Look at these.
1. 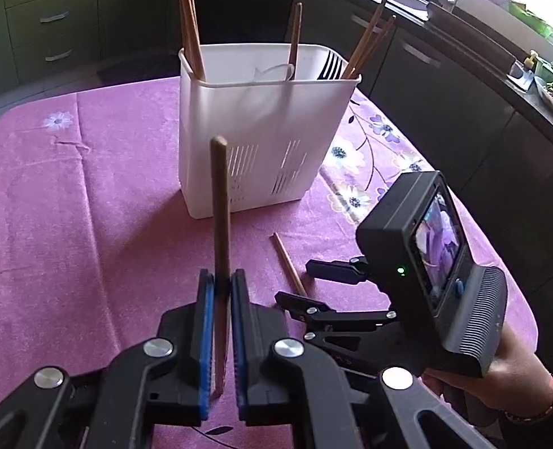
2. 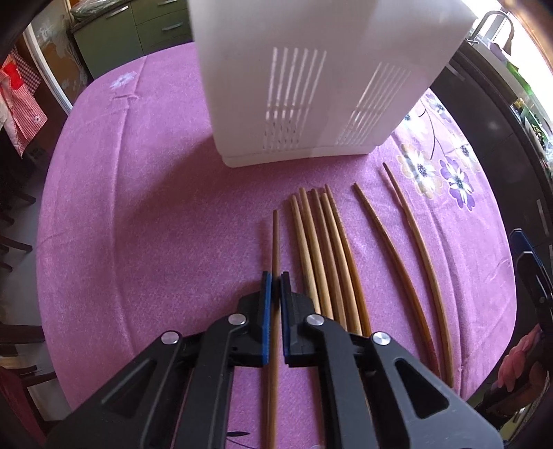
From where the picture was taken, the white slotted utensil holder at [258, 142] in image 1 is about 28 centimetres away.
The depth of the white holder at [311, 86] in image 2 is 9 centimetres.
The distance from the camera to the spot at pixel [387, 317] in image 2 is 13 centimetres.
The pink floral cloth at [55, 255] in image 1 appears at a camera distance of 27 centimetres.
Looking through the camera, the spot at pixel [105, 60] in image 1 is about 158 centimetres away.
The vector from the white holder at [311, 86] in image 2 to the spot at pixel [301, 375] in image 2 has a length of 17 centimetres.
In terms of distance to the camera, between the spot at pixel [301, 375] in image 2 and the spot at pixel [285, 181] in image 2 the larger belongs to the spot at pixel [285, 181] in image 2.
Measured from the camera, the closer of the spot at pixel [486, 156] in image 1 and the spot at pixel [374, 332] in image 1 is the spot at pixel [374, 332] in image 1.
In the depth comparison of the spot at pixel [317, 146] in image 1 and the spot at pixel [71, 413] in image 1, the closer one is the spot at pixel [71, 413] in image 1.
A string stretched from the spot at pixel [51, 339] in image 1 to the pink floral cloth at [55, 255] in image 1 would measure 8 centimetres.
